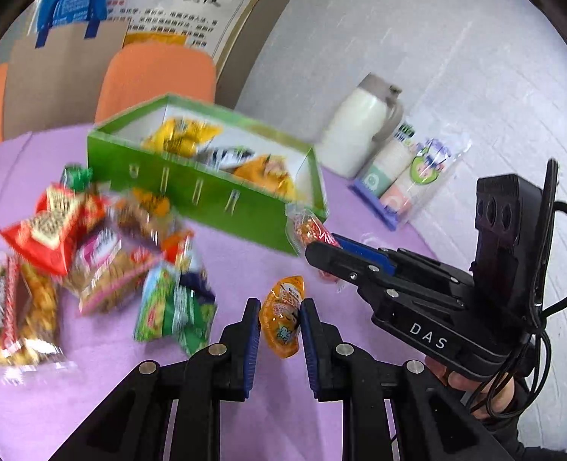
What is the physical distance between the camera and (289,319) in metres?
0.105

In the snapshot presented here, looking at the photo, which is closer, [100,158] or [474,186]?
[100,158]

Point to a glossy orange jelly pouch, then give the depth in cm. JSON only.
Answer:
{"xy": [281, 316], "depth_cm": 10.4}

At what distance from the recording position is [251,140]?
37.9cm

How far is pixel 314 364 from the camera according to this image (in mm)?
72

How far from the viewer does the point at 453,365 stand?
75 mm

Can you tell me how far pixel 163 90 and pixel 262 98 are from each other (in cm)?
46.0

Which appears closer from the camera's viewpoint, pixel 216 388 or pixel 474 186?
pixel 216 388

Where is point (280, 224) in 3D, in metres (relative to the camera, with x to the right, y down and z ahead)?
(-0.003, -0.006, 0.236)

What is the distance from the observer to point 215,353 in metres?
0.072

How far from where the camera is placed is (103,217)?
154 millimetres

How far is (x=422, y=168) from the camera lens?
39.5cm

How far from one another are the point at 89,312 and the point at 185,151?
0.190 meters

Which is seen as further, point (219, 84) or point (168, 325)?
point (219, 84)

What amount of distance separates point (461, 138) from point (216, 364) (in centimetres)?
53.1

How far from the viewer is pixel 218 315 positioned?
0.179 m

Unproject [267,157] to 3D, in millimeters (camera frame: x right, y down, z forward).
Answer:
(-20, -91, 278)

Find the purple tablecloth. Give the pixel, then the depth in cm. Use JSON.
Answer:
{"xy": [242, 259], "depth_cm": 23.3}

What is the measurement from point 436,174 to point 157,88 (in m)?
0.719
